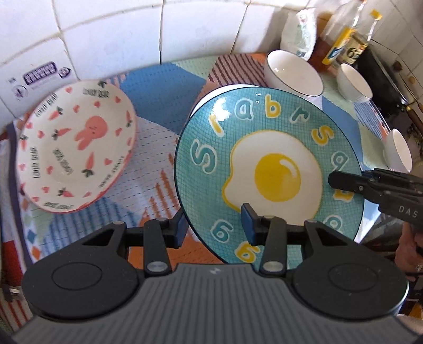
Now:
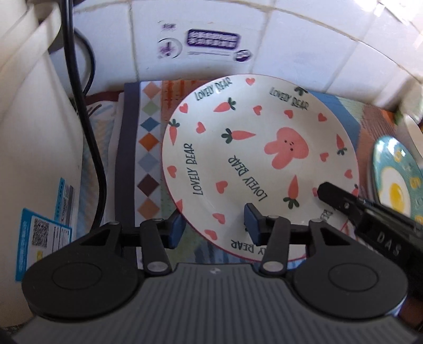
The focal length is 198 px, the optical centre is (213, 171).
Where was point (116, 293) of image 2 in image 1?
on the gripper
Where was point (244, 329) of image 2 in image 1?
on the gripper
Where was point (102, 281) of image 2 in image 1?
on the gripper
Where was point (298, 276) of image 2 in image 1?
on the gripper
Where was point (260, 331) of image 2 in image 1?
on the gripper
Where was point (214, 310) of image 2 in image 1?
on the gripper
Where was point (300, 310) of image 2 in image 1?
on the gripper
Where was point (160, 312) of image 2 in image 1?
on the gripper
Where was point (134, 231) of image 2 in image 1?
on the gripper
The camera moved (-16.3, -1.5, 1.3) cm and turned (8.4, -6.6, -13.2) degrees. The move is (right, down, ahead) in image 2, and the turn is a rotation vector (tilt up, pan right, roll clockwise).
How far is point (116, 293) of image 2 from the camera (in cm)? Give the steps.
Same point in image 1: it moves with the camera, so can't triangulate
Depth by eye: about 4.7 cm
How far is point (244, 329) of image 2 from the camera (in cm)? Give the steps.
Same point in image 1: it moves with the camera, so can't triangulate
Depth by eye: about 3.8 cm
